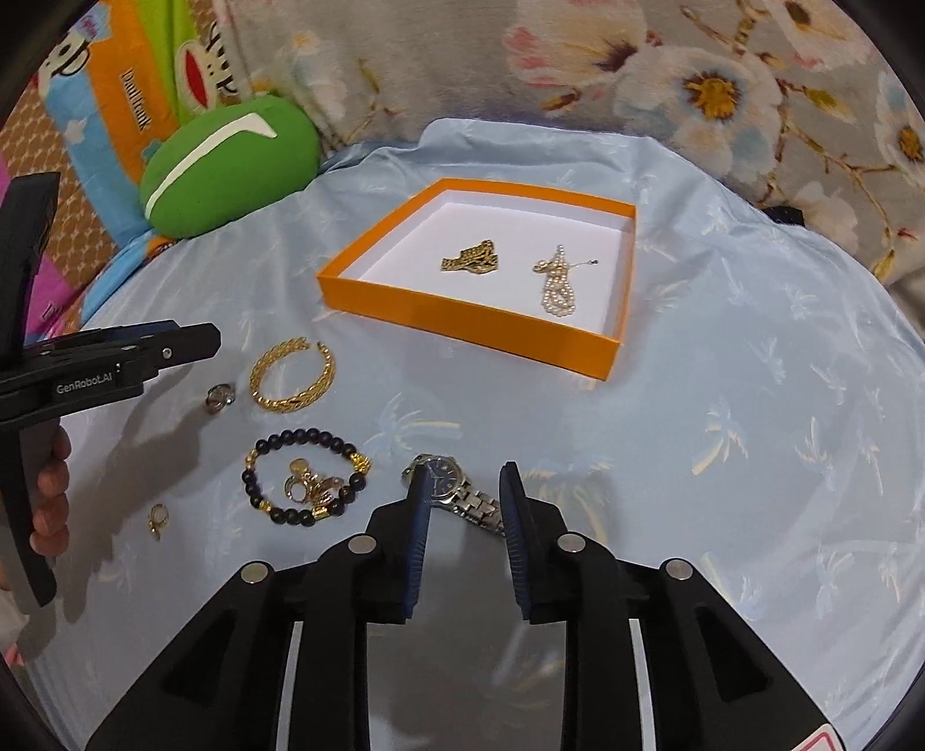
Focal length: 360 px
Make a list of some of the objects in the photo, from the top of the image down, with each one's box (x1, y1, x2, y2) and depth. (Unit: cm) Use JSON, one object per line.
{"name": "green cushion", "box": [140, 96, 321, 239], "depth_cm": 39.8}
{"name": "orange box", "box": [317, 178, 636, 380], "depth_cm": 33.8}
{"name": "gold earring", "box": [441, 240, 498, 274], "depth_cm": 26.3}
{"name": "gold earring", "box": [533, 245, 598, 317], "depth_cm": 23.9}
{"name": "gold bracelet", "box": [250, 337, 336, 413], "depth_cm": 19.1}
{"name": "silver ring", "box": [205, 384, 236, 415], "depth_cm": 20.0}
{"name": "silver wristwatch", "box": [402, 454, 504, 537], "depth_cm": 15.1}
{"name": "gold earring", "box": [284, 458, 320, 504], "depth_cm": 16.0}
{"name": "silver ring", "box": [312, 477, 347, 508], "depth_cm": 15.5}

